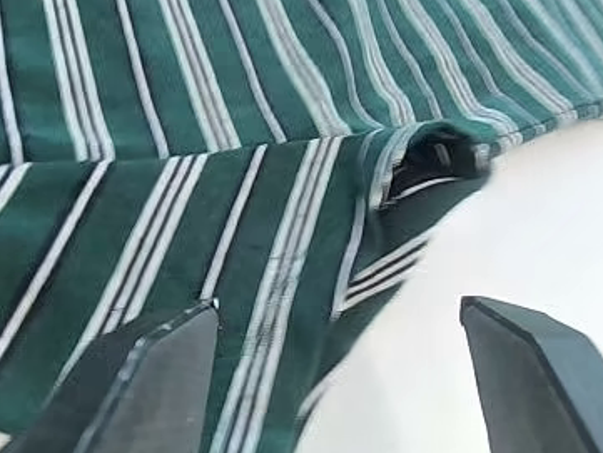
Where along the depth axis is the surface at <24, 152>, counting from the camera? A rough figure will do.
15 cm
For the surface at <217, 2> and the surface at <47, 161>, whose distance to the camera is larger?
the surface at <217, 2>
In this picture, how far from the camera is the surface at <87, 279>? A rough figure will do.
13 cm
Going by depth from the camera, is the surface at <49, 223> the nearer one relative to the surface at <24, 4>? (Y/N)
Y
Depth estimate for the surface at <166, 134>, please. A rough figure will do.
17 cm
